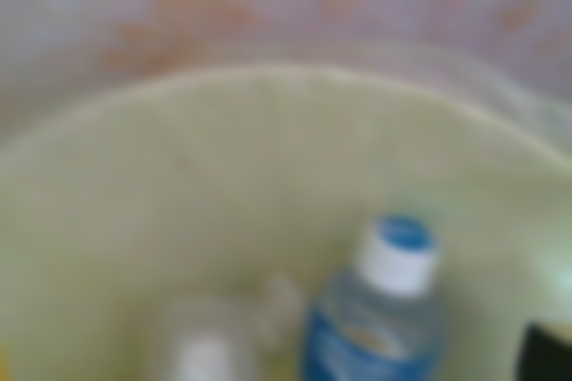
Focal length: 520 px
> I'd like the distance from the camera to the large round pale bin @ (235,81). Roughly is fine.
167 millimeters
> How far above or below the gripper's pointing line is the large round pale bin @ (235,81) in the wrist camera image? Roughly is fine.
up 21 millimeters
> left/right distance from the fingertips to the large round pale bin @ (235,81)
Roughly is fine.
left 8 millimeters
